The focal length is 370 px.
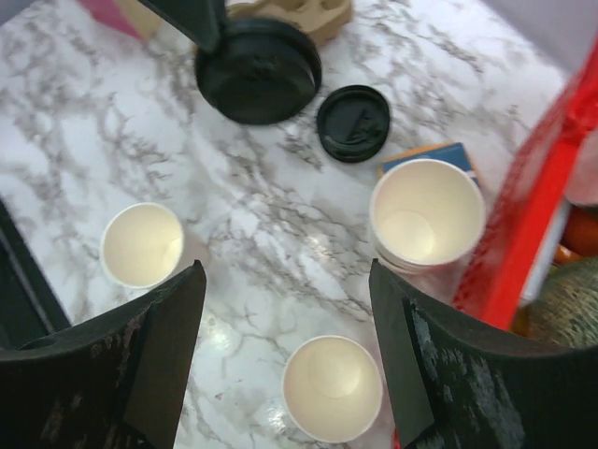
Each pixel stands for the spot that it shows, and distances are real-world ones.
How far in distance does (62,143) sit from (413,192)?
50.7cm

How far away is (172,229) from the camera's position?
400 mm

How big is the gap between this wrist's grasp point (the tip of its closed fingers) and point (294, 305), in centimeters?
30.6

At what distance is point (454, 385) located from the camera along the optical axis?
0.069 metres

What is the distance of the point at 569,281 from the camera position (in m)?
0.294

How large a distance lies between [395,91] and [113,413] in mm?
503

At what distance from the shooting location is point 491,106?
47.5 cm

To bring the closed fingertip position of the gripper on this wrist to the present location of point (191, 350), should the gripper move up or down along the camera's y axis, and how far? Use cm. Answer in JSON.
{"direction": "down", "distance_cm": 2.4}

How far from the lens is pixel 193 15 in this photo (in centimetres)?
22.3

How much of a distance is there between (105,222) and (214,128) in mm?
198

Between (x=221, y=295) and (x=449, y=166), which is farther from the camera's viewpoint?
(x=221, y=295)

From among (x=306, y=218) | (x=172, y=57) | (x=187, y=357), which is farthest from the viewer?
(x=172, y=57)

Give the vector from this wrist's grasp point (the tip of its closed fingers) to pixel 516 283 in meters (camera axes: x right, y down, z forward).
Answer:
(0.126, 0.012, 0.054)

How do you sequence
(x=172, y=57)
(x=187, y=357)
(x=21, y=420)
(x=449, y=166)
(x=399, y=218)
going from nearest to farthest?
1. (x=21, y=420)
2. (x=187, y=357)
3. (x=449, y=166)
4. (x=399, y=218)
5. (x=172, y=57)

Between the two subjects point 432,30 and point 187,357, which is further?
point 432,30

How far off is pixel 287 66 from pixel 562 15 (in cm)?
42.0

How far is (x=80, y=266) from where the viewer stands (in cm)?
49.0

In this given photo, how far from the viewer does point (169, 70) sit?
0.545 meters

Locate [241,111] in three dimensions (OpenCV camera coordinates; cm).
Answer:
(-4.2, -8.1, 25.8)

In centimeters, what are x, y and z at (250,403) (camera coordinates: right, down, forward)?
(-5.9, 20.7, 42.6)

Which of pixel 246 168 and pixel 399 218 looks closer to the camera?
pixel 399 218

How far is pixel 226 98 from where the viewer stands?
24.6cm

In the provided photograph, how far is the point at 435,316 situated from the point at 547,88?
51.9 centimetres

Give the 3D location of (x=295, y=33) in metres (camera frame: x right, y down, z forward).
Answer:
(-0.004, -0.125, 0.236)

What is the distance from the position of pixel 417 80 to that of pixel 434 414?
49.6 centimetres

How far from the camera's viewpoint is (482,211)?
28.3 cm

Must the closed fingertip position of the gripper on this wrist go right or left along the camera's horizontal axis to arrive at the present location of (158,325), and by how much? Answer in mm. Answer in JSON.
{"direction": "left", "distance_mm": 33}
